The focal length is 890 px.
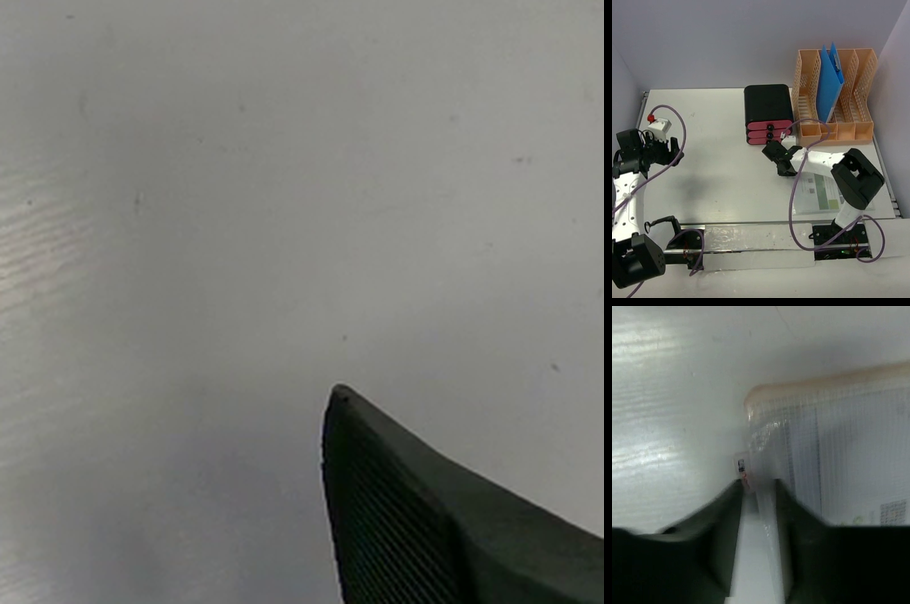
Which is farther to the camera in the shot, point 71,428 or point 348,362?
point 348,362

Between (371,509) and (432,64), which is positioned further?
(432,64)

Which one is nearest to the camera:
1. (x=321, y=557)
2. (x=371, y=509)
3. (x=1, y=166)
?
(x=371, y=509)

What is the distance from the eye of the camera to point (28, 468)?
0.292 m

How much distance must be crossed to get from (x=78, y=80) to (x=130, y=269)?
0.069 m

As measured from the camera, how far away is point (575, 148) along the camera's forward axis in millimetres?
350

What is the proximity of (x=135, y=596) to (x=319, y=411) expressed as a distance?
0.295ft

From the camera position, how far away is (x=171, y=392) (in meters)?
0.306

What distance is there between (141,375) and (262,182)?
0.265ft

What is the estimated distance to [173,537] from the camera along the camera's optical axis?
303 millimetres

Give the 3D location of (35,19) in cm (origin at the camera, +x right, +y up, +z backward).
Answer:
(-9.4, 10.0, -30.1)

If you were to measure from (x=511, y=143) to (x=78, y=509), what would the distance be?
0.674 ft

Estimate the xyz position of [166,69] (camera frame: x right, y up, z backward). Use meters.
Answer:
(-0.048, 0.083, -0.312)

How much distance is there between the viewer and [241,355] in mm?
313

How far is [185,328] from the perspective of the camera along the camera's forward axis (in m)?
0.308

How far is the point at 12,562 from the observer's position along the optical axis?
289 mm

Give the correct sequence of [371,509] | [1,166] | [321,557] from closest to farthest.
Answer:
[371,509]
[1,166]
[321,557]

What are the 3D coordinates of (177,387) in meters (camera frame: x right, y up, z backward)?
(-0.043, -0.030, -0.307)

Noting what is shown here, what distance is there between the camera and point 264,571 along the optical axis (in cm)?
31.1

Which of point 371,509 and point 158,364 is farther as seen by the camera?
point 158,364

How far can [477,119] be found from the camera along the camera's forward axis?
1.118 feet

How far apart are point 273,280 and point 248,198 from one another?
0.100ft
